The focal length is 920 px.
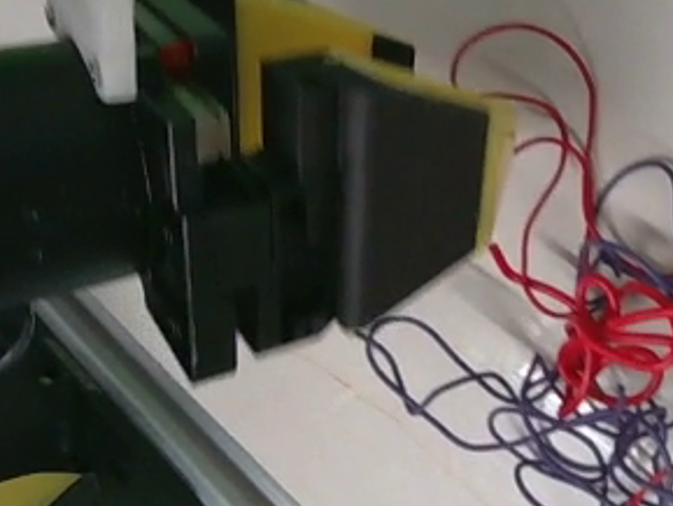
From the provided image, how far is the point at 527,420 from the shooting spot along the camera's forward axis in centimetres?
28.5

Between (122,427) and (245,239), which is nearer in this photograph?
(245,239)

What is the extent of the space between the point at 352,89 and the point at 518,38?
0.12 meters

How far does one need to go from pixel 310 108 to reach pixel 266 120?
1.5 centimetres

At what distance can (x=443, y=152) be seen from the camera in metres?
0.20

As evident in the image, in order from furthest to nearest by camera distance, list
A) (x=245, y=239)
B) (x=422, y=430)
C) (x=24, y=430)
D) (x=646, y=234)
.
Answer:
(x=24, y=430) → (x=422, y=430) → (x=646, y=234) → (x=245, y=239)

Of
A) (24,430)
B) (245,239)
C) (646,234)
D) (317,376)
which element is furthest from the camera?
(24,430)

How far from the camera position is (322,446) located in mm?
345

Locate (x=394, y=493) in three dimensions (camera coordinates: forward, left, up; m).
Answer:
(0.323, -0.021, -0.083)

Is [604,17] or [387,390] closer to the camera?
[604,17]

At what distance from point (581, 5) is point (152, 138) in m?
0.15

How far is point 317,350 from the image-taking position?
1.127 feet

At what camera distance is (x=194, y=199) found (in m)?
0.18

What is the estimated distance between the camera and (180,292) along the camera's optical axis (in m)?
0.19

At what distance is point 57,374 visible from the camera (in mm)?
435

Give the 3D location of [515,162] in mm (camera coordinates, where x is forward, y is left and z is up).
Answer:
(285, -57, 29)

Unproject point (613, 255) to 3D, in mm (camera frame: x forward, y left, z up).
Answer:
(264, -81, -1)

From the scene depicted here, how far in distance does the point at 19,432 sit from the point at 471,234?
10.59 inches

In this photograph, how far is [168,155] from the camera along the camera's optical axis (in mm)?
175

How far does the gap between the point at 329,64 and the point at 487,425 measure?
151 mm

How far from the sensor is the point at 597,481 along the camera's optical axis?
27.2cm

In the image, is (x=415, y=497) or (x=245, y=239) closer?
(x=245, y=239)

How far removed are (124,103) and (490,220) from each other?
0.282ft
